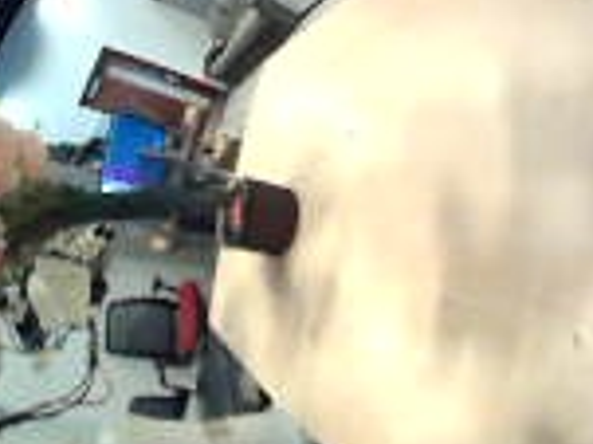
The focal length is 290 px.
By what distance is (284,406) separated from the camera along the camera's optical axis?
422mm

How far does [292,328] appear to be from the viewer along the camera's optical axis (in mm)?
435

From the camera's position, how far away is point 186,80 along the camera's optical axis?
385.4cm

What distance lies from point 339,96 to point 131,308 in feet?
7.513

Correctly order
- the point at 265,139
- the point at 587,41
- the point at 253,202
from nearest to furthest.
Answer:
the point at 587,41 < the point at 253,202 < the point at 265,139

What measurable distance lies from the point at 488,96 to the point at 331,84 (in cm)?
29.4

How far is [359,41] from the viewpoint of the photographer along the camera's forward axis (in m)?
0.415

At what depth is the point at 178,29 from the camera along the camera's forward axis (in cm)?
378.3

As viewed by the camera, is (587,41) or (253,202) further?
(253,202)

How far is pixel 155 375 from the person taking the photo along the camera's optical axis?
1.921 meters

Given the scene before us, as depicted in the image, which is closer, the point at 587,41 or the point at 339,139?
the point at 587,41

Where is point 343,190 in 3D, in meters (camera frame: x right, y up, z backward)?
(0.061, 0.041, -0.383)

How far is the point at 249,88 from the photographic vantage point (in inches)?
129.95

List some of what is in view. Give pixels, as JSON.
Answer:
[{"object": "screen", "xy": [135, 151]}]

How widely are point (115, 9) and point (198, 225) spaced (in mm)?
4053

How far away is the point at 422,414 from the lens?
22.9 centimetres

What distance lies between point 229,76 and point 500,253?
4.233 metres

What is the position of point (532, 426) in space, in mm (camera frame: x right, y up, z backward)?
(162, -157, -145)
